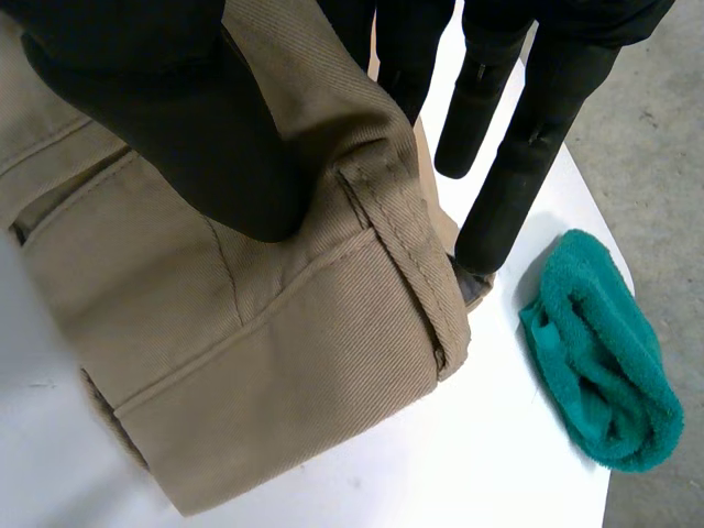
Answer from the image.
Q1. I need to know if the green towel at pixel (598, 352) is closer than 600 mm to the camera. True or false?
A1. true

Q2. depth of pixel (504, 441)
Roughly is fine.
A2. 303 mm, roughly.

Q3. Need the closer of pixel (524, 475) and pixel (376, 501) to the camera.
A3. pixel (376, 501)

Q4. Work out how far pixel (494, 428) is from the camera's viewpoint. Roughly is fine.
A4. Approximately 300 mm.

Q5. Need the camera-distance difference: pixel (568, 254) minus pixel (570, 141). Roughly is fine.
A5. Just about -269 mm.

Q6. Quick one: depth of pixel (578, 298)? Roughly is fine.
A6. About 331 mm.

